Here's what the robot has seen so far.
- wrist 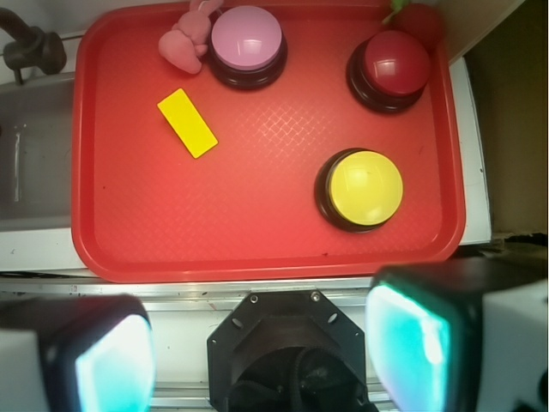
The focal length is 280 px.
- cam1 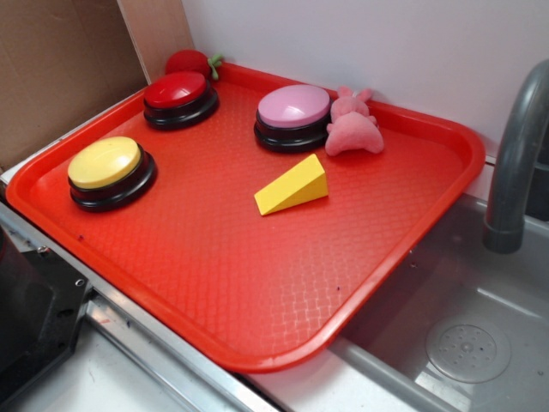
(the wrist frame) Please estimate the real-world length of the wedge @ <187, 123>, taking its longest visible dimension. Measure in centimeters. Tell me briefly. Approximately 6.5 cm.
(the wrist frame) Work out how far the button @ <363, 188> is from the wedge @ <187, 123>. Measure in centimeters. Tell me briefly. Best guess: 18.3 cm.
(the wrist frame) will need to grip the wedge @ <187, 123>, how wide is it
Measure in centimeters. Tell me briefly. I'd say 3.1 cm.
